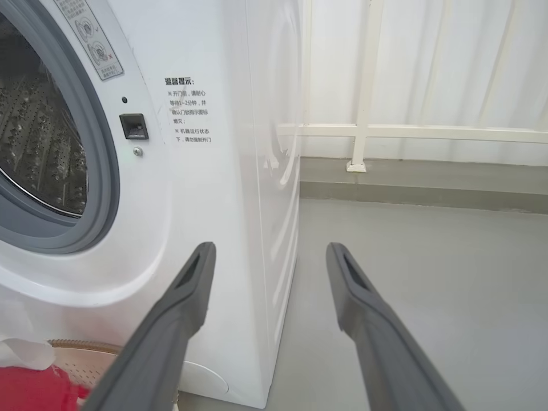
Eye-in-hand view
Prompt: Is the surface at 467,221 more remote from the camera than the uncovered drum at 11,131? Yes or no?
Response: yes

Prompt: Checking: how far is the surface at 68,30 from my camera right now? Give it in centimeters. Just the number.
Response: 22.4

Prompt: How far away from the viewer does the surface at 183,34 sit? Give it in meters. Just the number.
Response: 0.193

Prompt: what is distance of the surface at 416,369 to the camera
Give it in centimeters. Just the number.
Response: 6.0

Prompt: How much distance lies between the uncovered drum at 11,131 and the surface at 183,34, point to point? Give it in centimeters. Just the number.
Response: 58.5

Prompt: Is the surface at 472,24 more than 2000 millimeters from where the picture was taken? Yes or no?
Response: no

